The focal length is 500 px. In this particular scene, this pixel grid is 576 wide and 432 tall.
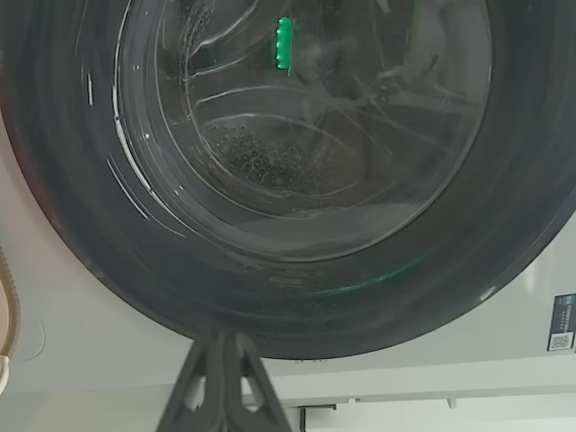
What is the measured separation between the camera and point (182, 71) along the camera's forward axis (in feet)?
1.541

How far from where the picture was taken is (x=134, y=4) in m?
0.429

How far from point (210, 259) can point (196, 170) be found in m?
0.090

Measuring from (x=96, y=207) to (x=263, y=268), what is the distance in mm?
167

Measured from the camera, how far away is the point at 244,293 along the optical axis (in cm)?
47.9

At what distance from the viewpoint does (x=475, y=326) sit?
53.2 cm

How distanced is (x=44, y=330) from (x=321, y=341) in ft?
1.078

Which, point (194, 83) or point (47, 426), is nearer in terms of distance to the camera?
point (194, 83)

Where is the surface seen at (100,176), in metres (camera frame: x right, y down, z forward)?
(-0.166, -0.036, 0.432)

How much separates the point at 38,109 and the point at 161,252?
164 millimetres

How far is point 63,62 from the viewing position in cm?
40.7

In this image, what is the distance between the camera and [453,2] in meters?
0.441

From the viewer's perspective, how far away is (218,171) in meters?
0.499

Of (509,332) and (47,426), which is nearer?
(509,332)

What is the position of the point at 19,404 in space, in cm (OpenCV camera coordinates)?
(-43.2, 30.2, 71.4)

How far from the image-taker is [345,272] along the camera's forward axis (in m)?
0.485

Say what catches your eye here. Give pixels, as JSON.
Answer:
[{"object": "shut door", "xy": [315, 105]}]

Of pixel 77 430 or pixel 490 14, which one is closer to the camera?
pixel 490 14
